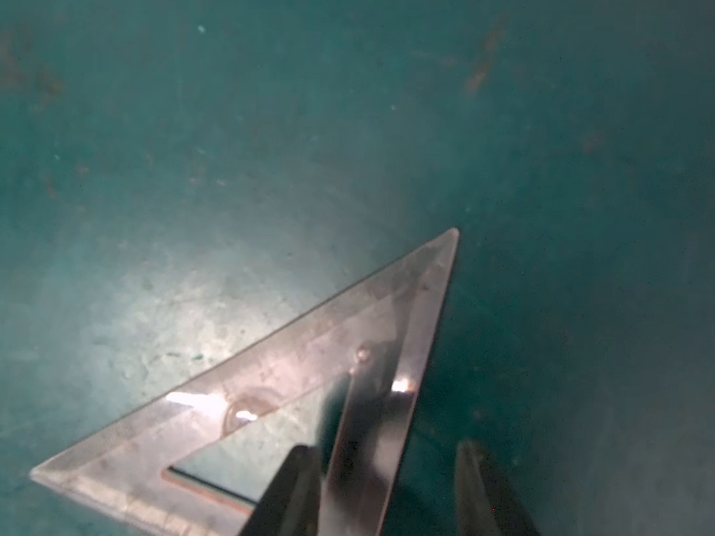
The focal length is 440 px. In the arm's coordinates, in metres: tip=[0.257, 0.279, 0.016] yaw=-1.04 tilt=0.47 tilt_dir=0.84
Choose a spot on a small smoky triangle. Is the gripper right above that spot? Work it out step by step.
Small smoky triangle: at (321, 345)
Spot straight below the gripper: (380, 456)
Offset right in the image ≈ -0.014 m
Offset up in the image ≈ 0.025 m
Image right, in the arm's axes = (cos(yaw), sin(yaw)) = (cos(-1.04), sin(-1.04)) = (0.506, -0.862)
Image up, in the arm's axes = (-sin(yaw), cos(yaw)) = (0.862, 0.506)
Move = offset right · image right + offset up · image up = -0.014 · (0.506, -0.862) + 0.025 · (0.862, 0.506) = (0.014, 0.025) m
Goal = tip + move = (0.257, 0.279) + (0.014, 0.025) = (0.271, 0.304) m
Distance to move = √(0.014² + 0.025²) = 0.029 m
Lined up (within 0.02 m)? 0.029 ≥ 0.02, so no
